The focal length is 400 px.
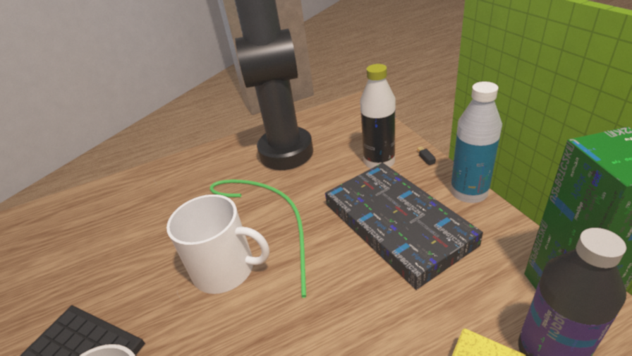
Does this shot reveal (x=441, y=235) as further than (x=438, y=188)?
No

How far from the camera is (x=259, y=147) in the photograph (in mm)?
724

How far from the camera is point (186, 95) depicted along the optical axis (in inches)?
109.71

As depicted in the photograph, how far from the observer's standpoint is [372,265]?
20.97 inches

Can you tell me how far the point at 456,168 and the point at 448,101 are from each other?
1849 millimetres

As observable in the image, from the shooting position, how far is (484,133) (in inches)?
20.62

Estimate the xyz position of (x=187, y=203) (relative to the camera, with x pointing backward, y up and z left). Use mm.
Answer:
(-529, -34, 169)

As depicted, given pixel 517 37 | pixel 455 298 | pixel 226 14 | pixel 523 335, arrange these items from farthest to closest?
pixel 226 14 > pixel 517 37 > pixel 455 298 > pixel 523 335

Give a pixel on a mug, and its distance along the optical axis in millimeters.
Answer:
(218, 253), 486 millimeters

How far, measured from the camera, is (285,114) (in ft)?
2.212

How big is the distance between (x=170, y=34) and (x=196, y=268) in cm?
248.8

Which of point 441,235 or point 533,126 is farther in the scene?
point 533,126

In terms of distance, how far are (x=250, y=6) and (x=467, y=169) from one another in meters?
0.389

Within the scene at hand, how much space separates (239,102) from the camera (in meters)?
2.604

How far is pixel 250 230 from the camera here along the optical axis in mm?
493

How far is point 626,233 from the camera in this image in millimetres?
354

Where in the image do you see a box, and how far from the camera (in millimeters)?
(403,224), 545 millimeters

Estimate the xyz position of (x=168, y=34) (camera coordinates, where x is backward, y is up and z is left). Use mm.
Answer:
(-2599, 933, 956)

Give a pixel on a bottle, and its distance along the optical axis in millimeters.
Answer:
[576,298], 327 millimeters

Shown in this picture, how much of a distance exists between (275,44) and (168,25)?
2.306m
